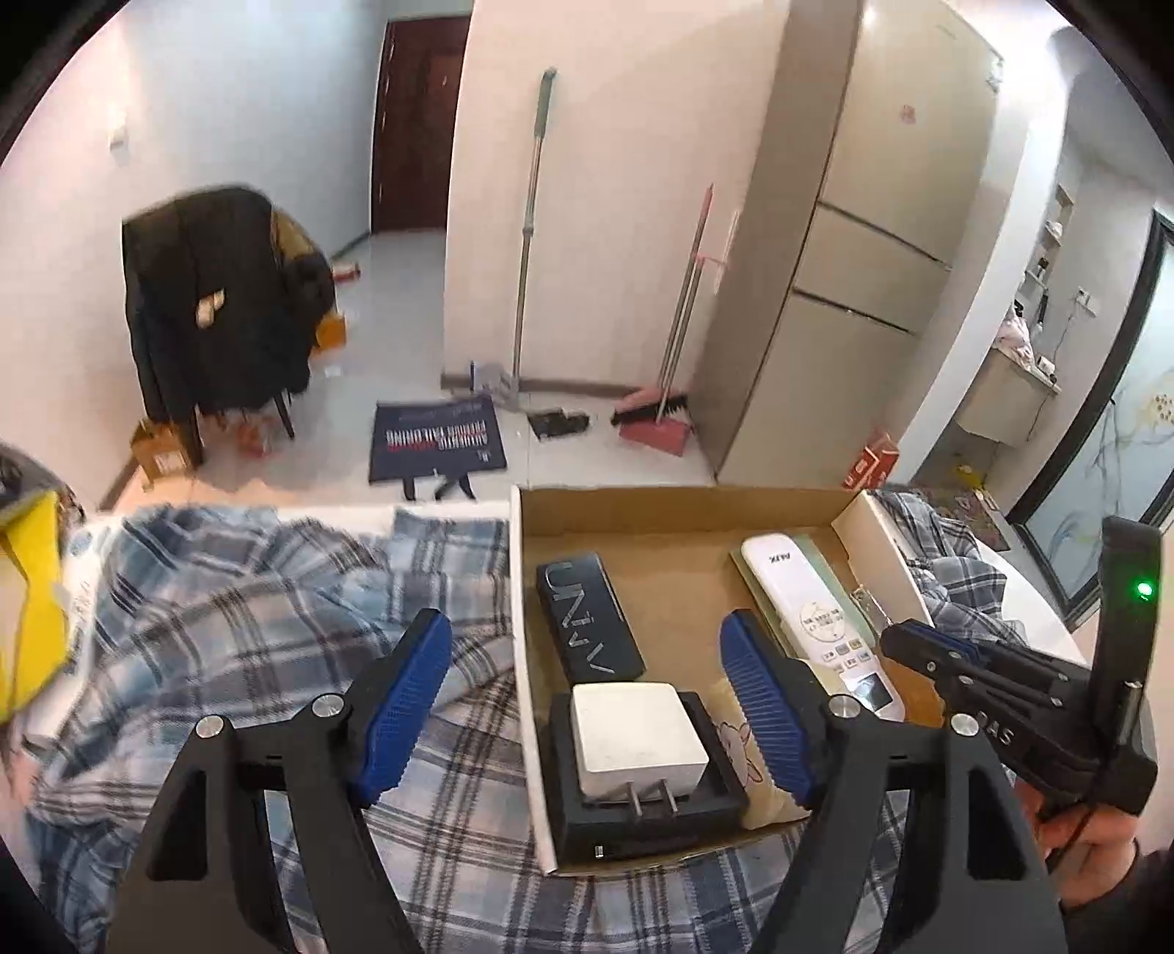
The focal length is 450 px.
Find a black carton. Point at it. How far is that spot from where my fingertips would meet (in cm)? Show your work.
Where the fingertips would meet: at (585, 613), depth ~ 13.1 cm
Black carton: at (588, 618), depth ~ 20.7 cm
Forward = object depth - fingertip depth = 20.7 - 13.1 = 7.6 cm
Right of the fingertips ~ 0.1 cm
Down from the fingertips ~ 2.3 cm
Straight-line distance = sqrt(forward**2 + right**2 + down**2) = sqrt(7.6**2 + 0.1**2 + 2.3**2) = 7.9 cm
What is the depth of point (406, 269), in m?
2.561
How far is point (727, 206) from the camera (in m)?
1.192
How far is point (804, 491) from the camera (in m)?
0.265
